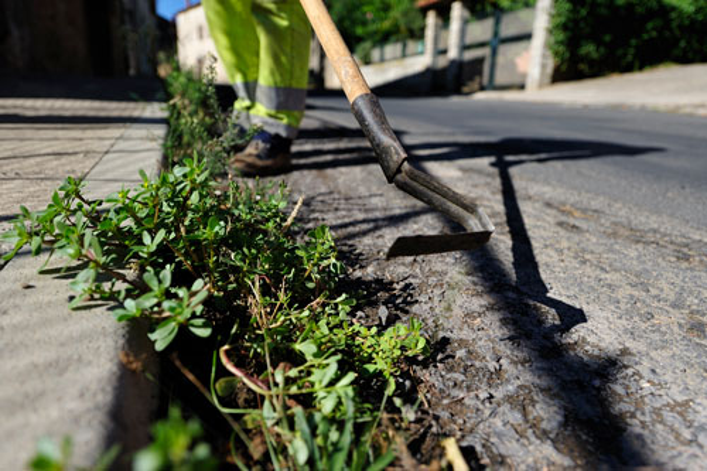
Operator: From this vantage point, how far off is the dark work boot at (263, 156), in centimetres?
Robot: 202.4
